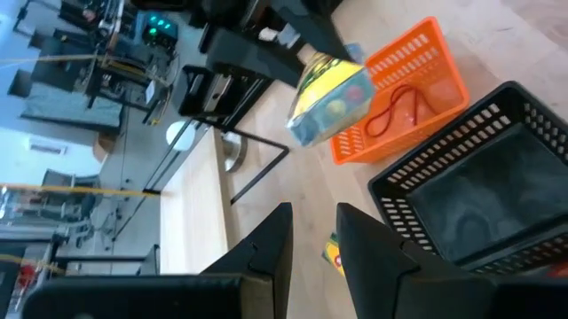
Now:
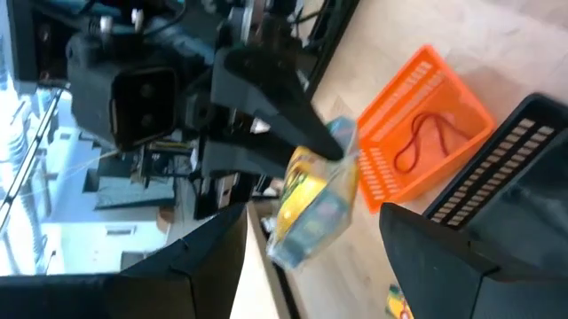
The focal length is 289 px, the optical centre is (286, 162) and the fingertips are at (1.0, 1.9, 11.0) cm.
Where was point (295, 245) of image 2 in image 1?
[313, 122]
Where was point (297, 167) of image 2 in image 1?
[327, 57]
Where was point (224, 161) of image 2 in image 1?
[232, 55]
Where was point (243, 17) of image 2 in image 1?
out of view
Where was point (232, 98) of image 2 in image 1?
out of view
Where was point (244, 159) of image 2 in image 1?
[254, 57]
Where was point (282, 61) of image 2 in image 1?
out of view
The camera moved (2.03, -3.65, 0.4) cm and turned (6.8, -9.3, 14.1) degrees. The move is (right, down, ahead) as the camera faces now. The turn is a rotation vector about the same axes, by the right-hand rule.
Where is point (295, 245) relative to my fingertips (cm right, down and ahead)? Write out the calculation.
Same point in image 1: (313, 122)
Lens distortion: small
Without the rotation = (313, 122) rotated by (-6.8, 9.3, -14.1) degrees = (354, 144)
Parallax in y = 144 − 245 = -101 px
Pixels from centre = 144 − 162 = -18 px
Depth = (focal length × move down − pixels from centre × move ahead) / parallax = (289 × (-3.65) − (-18) × 0.4) / (-101) = (-1054.85 − (-7.2)) / (-101) = -1047.65 / (-101) = 10.4 cm
Right of the camera = (x − centre x) × depth / focal length = (295 − 286) × 10.4 / 289 = 0.3 cm
Down from the camera = (y − centre y) × depth / focal length = (245 − 162) × 10.4 / 289 = 3.0 cm
From the fingertips = (right, down, depth) − fingertips = (0.3, 3.0, 10.4) − (1.0, 1.9, 11.0) = (-0.7, 1.1, -0.6) cm
Between the fingers? yes
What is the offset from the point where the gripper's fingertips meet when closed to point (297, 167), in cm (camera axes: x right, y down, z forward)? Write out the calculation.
Same point in image 1: (327, 57)
Lens distortion: small
Without the rotation = (327, 57) rotated by (-6.8, 9.3, -14.1) degrees = (351, 79)
Parallax in y = 79 − 167 = -88 px
Pixels from centre = 79 − 162 = -83 px
Depth = (focal length × move down − pixels from centre × move ahead) / parallax = (289 × (-3.65) − (-83) × 0.4) / (-88) = (-1054.85 − (-33.2)) / (-88) = -1021.65 / (-88) = 11.6 cm
Right of the camera = (x − centre x) × depth / focal length = (297 − 286) × 11.6 / 289 = 0.4 cm
Down from the camera = (y − centre y) × depth / focal length = (167 − 162) × 11.6 / 289 = 0.2 cm
From the fingertips = (right, down, depth) − fingertips = (0.4, 0.2, 11.6) − (1.0, 1.9, 11.0) = (-0.6, -1.7, 0.6) cm
Between the fingers? maybe
